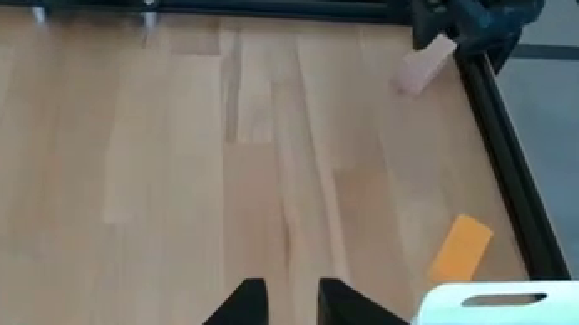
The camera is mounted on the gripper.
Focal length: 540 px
- Is it the case that the point at (146, 4) is closer to the camera than the point at (467, 285)?
- no
- Which is nearer to the camera, would you say: the point at (84, 61) or the point at (573, 66)?
- the point at (84, 61)
- Q: distance between the point at (425, 324) and the point at (355, 255)? Write numbers in words.
- ninety-nine millimetres
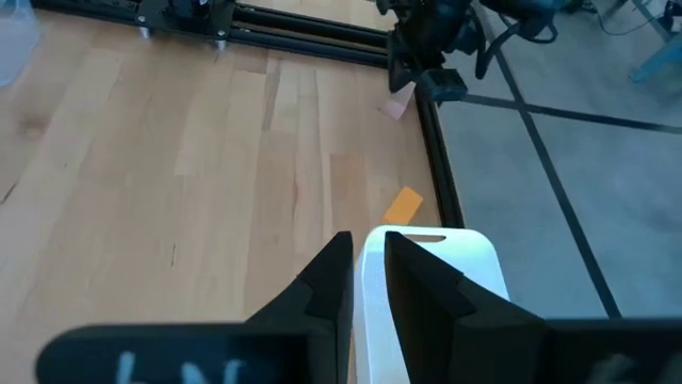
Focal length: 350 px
- Is it the case that the point at (424, 195) is closer to the camera than the point at (642, 24)?
- yes
- Which is nearer to the camera, would you say: the point at (617, 293) or the point at (265, 180)?
- the point at (265, 180)
- Q: distance between the point at (642, 24) and the point at (646, 306)? Write numbers in words.
- two thousand nine hundred sixty-nine millimetres
